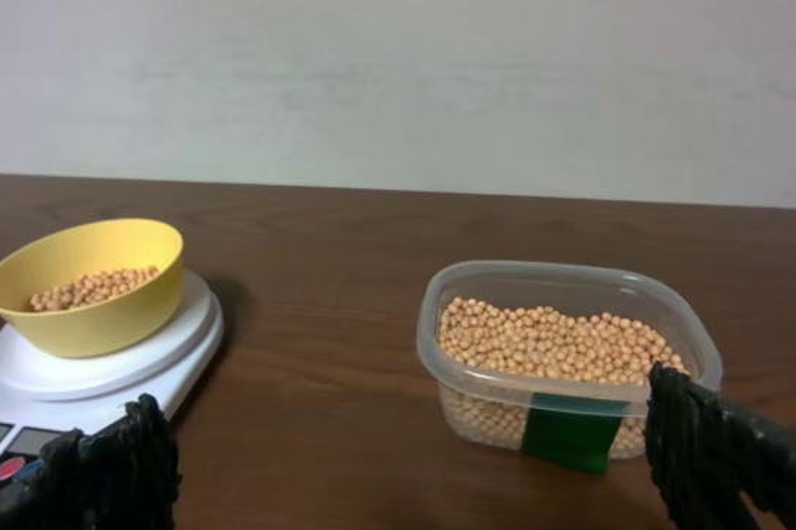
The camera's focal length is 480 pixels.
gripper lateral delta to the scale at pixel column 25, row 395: 22.8 centimetres to the left
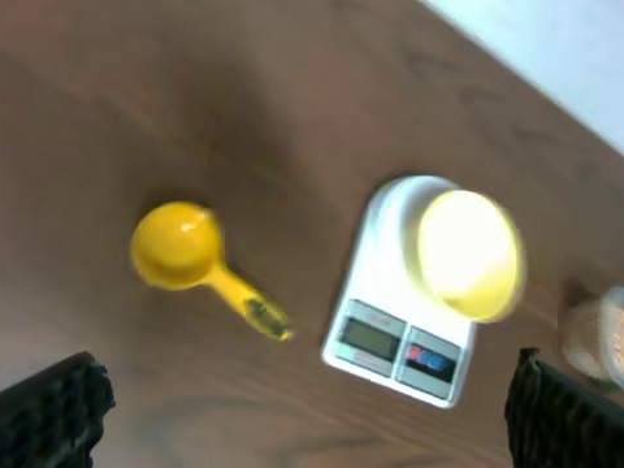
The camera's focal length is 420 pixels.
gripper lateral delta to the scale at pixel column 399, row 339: 8.4 centimetres to the right
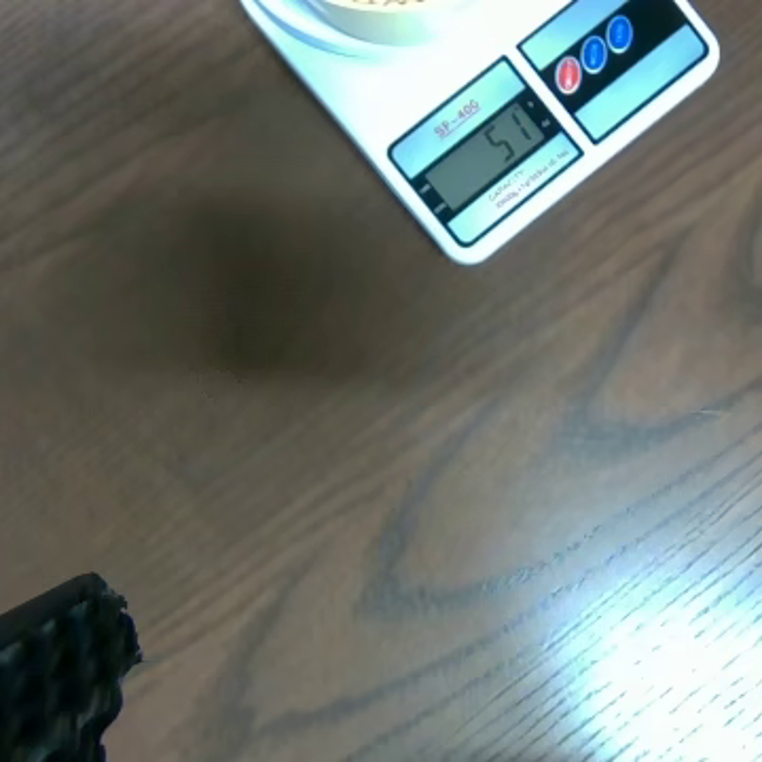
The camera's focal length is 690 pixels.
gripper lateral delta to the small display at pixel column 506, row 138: 2.3 centimetres to the right
